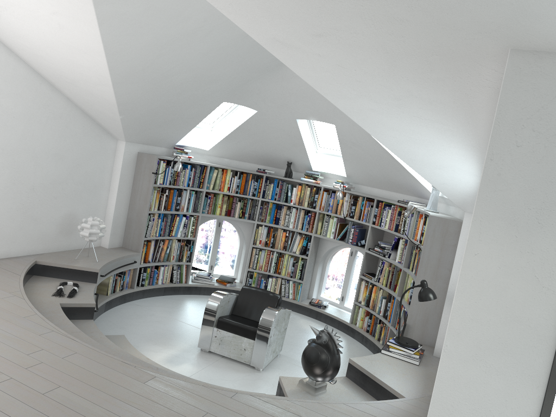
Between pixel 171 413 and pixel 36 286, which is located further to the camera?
pixel 36 286

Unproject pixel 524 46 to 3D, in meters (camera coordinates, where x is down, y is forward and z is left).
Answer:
(-0.76, 2.50, -1.28)

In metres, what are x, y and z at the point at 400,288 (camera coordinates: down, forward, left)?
(1.19, 6.12, -1.56)

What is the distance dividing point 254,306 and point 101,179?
2.63 metres

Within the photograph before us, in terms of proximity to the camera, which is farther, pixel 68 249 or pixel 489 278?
pixel 68 249

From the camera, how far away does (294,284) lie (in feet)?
25.1

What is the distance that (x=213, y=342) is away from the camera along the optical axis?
18.0 ft

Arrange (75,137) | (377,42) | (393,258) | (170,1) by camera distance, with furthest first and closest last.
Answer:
(393,258), (75,137), (170,1), (377,42)

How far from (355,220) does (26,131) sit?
175 inches

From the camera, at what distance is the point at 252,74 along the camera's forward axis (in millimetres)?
5719

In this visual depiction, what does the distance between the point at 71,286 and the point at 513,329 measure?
14.8 ft

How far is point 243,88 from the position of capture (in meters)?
6.03

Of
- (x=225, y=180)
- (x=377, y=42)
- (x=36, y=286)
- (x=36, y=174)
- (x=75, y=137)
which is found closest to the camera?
(x=377, y=42)

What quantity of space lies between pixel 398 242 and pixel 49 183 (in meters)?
4.46

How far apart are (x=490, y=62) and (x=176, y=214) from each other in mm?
5258

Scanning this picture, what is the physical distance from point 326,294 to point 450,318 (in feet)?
86.6

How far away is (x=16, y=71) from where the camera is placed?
4983 mm

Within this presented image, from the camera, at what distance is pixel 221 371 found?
514cm

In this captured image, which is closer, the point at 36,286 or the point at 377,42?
the point at 377,42

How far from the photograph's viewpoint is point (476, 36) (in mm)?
2545

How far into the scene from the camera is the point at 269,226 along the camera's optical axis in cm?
768

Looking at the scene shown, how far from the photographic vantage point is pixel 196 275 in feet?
25.2

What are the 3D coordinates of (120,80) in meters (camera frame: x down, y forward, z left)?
(-1.13, 4.79, 1.57)
